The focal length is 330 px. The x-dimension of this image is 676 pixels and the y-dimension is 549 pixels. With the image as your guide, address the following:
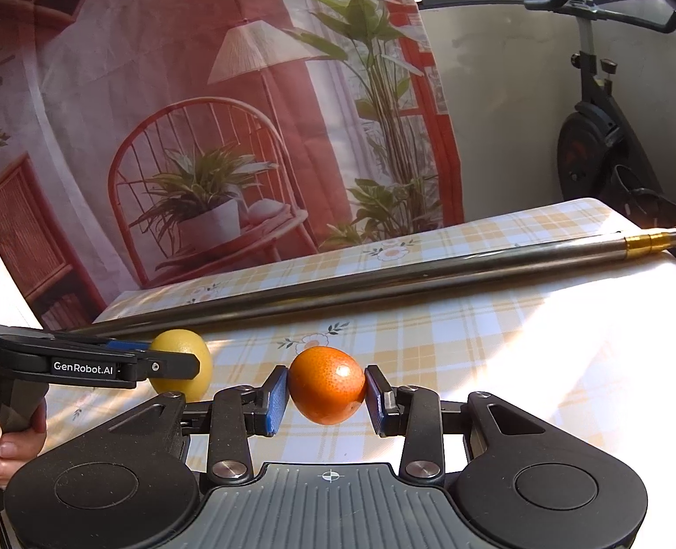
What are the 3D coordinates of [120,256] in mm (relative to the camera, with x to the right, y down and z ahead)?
(-484, -47, 617)

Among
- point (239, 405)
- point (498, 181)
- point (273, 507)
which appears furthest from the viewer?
point (498, 181)

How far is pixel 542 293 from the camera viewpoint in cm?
25.1

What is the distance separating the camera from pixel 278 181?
72.0 cm

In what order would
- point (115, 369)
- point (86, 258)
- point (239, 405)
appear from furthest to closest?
1. point (86, 258)
2. point (115, 369)
3. point (239, 405)

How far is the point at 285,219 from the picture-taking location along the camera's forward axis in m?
0.757

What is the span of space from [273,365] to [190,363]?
9.2 centimetres

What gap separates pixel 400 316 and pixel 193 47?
0.669 meters

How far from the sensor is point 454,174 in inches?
35.30

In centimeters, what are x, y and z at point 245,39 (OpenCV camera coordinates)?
(-19.2, -51.4, 55.7)

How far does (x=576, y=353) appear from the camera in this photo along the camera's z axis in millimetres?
188

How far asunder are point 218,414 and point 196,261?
2.255 ft

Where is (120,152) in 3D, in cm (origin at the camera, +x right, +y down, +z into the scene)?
(-44.6, -26.2, 53.9)

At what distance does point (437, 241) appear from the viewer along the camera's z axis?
39.3 cm

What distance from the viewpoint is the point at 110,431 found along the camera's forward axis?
0.059m

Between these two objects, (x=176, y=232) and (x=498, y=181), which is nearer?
(x=176, y=232)

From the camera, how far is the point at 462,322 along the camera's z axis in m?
0.257

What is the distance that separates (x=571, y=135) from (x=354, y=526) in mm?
1276

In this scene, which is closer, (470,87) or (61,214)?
(61,214)

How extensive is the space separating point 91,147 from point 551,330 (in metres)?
0.800

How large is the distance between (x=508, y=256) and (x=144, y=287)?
2.372 ft

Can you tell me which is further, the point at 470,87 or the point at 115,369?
the point at 470,87

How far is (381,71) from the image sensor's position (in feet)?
2.335
